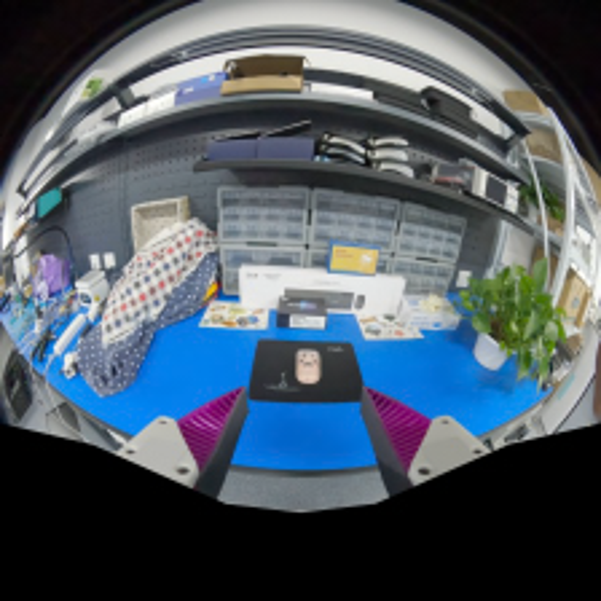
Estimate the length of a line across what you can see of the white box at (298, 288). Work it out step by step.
Actual size: about 53.6 cm
Opposite edges: (239, 285), (399, 295)
Size in the image = sqrt((399 - 239)^2 + (295 - 285)^2) = 160 px
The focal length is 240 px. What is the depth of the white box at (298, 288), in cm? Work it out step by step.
Distance from the camera = focal length * actual size / size in the image = 240 * 53.6 / 160 = 80.4 cm
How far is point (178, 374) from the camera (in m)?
0.494
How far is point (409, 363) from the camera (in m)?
0.581
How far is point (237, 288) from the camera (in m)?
0.811
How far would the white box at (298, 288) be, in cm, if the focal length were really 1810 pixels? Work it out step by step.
Distance from the camera = focal length * actual size / size in the image = 1810 * 53.6 / 160 = 606.4 cm
